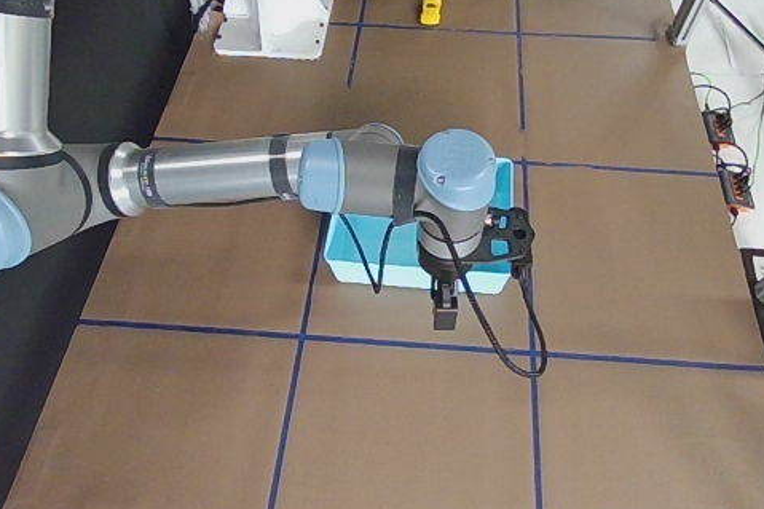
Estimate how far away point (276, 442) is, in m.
0.927
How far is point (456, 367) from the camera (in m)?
0.993
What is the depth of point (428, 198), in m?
0.568
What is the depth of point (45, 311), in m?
1.098
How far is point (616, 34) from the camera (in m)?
1.463
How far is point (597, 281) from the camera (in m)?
1.085
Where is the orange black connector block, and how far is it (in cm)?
(736, 181), 128.8 cm
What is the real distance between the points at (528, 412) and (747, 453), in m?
0.338
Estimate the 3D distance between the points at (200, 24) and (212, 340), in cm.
82.0
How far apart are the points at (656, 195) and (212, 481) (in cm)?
94.9
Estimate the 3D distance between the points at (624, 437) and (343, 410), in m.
0.448
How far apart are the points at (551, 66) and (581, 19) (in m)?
0.196
